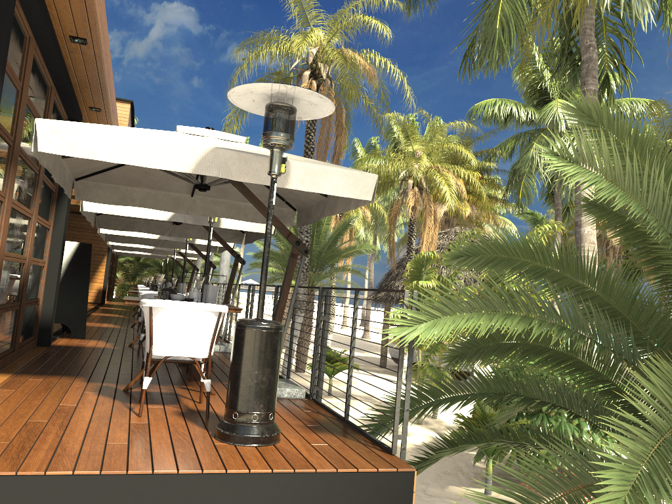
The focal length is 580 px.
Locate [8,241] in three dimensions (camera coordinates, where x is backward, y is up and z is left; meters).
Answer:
(-4.99, -0.01, 2.80)

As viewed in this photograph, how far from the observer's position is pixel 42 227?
6.60m

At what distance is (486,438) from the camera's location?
15.0 ft

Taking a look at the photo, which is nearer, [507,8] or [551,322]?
[551,322]

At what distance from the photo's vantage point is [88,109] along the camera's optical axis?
24.1 feet

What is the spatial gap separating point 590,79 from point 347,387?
372 inches

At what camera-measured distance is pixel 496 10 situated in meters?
11.3

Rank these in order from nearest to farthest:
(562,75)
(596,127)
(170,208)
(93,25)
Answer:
(596,127), (93,25), (170,208), (562,75)

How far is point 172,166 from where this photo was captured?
3974mm

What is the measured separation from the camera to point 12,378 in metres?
4.88

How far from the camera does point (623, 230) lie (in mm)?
5080

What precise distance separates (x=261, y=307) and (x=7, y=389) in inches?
88.5

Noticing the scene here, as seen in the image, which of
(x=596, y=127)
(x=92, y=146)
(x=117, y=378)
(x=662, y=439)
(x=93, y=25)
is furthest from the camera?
(x=117, y=378)

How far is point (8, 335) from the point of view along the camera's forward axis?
5461 mm

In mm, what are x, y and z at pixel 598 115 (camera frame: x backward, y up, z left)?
(-4279, 920, -1933)

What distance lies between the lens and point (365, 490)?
10.3ft

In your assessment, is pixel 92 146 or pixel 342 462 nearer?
pixel 342 462

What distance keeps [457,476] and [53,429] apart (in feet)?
26.0

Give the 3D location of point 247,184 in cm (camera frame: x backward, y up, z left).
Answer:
(-611, 60, 93)

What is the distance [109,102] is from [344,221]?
1324cm

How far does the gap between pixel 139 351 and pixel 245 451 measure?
4.27 m

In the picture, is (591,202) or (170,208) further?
(170,208)

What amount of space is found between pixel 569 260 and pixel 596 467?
184 centimetres
